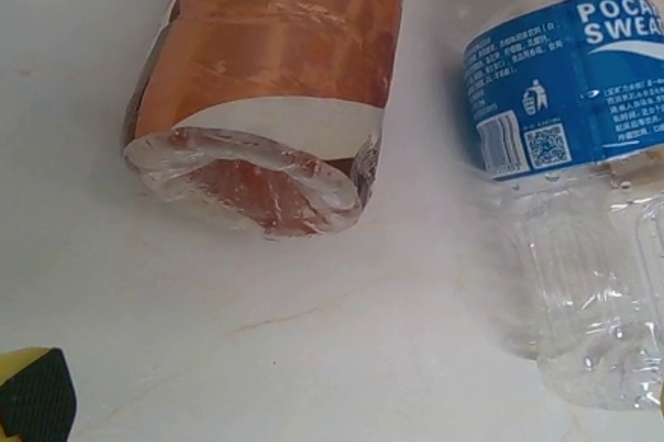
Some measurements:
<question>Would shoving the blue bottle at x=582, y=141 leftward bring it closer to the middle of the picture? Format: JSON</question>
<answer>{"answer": "yes"}</answer>
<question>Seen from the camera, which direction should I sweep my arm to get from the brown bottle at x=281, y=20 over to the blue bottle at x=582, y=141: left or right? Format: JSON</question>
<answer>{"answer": "right"}</answer>
